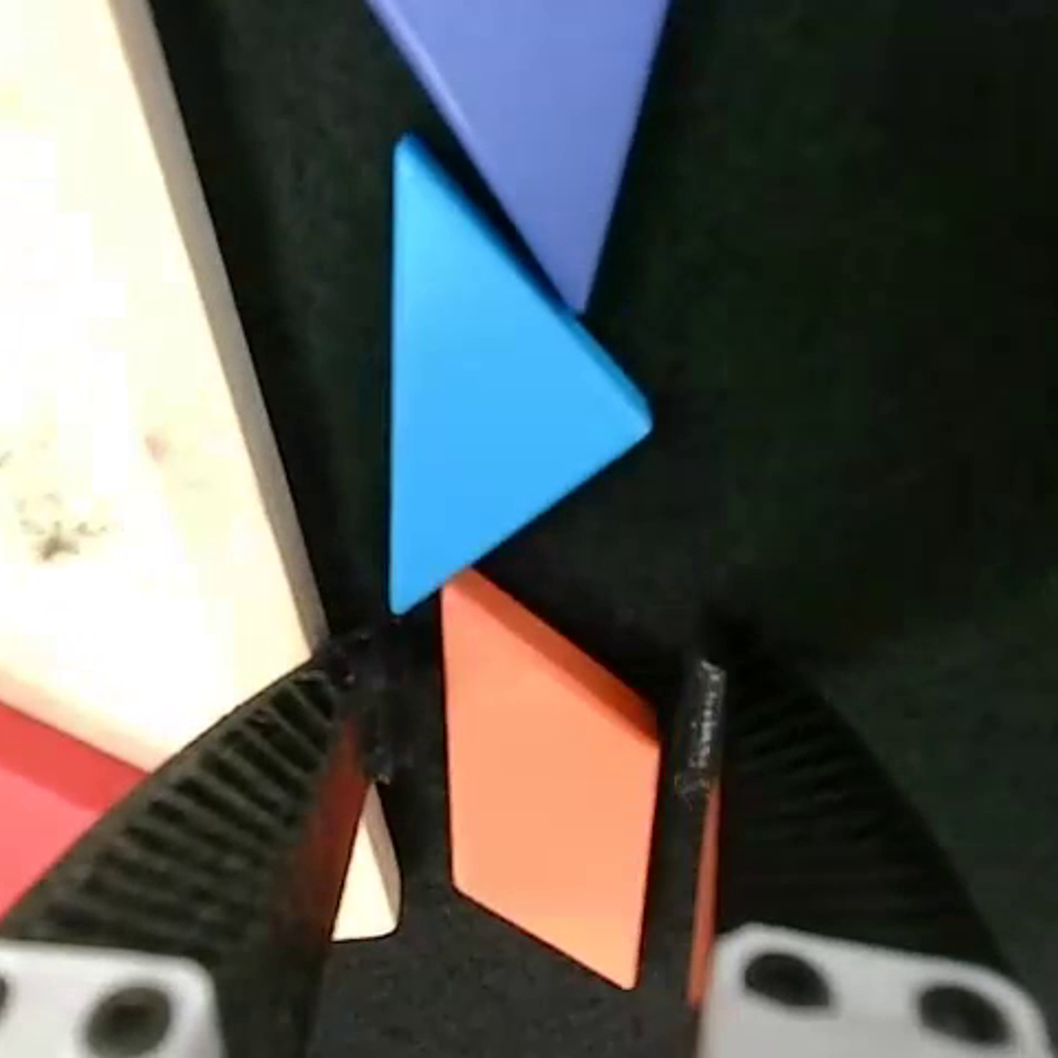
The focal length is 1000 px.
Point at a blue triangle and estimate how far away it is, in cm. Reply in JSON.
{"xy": [481, 417], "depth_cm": 9.5}
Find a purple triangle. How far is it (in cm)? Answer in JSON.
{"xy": [536, 89], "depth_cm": 8.0}
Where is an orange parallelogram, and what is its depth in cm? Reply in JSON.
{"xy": [549, 814], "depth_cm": 12.6}
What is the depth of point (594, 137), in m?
0.082
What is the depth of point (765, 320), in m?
0.098
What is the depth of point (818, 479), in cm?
10.7
